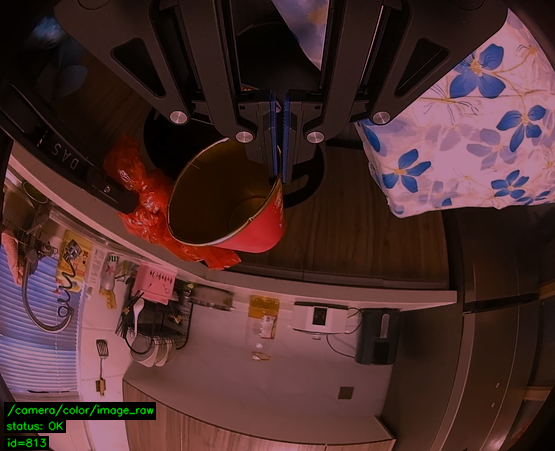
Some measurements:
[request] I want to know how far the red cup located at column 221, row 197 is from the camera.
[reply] ~16.7 cm
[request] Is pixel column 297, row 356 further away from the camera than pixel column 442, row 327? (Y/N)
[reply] Y
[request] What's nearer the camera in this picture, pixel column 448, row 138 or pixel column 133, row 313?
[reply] pixel column 448, row 138
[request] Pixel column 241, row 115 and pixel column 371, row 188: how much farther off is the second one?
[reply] ~76.0 cm
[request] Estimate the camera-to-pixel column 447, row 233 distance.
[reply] ~72.0 cm
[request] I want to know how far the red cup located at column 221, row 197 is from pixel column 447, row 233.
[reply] ~96.8 cm
